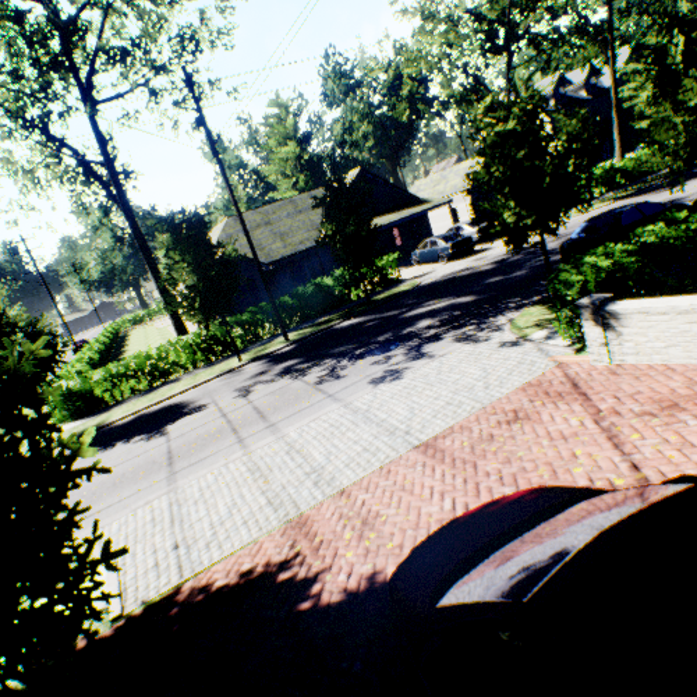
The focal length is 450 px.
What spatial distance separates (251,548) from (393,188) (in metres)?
33.8

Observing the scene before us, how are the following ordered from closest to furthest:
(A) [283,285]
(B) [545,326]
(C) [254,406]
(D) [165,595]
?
(D) [165,595] < (B) [545,326] < (C) [254,406] < (A) [283,285]

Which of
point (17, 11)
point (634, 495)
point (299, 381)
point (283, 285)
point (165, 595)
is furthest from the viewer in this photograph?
point (283, 285)

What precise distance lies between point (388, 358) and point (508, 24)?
23576 millimetres

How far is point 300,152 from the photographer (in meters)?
65.5

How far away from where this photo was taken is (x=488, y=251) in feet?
85.3

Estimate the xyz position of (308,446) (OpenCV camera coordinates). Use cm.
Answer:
(-89, 214, 973)

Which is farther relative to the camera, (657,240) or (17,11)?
(17,11)

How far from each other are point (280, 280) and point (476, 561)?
31.5 m

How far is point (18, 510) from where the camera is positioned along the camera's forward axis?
195 inches

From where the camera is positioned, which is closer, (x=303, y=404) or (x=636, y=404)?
(x=636, y=404)

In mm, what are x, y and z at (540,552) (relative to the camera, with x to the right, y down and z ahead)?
(1087, 1164, 2623)

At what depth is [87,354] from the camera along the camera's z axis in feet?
94.2

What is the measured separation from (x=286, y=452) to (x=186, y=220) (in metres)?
12.1

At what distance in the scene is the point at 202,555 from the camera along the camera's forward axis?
732cm

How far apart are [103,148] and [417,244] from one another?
24966 millimetres

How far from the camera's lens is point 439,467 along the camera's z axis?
24.0 ft

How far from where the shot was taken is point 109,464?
508 inches

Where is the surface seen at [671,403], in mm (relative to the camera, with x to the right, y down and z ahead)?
(4512, 768, 6545)

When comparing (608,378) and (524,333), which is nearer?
(608,378)

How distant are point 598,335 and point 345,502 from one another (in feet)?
18.6

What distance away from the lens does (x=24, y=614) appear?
428 centimetres

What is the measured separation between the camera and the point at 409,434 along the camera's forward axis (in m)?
9.00
